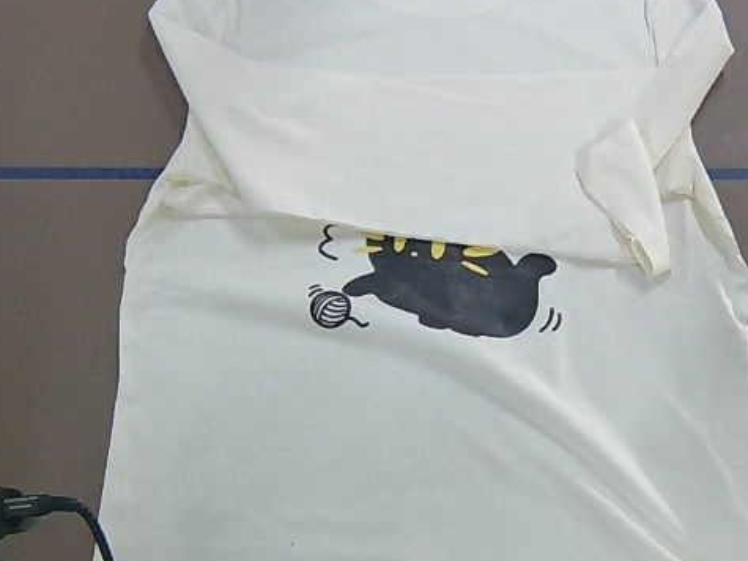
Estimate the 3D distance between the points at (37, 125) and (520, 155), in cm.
39.8
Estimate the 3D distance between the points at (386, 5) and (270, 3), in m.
0.101
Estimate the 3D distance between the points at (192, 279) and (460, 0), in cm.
33.5
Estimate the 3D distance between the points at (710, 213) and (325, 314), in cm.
31.6
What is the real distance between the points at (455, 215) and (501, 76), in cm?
13.9
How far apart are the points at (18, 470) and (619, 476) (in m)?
0.442
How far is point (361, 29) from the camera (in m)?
0.940
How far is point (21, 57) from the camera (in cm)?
93.4
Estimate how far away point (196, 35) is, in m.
0.917
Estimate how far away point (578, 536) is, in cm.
79.3
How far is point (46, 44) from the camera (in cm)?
93.8
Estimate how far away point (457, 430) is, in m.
0.820
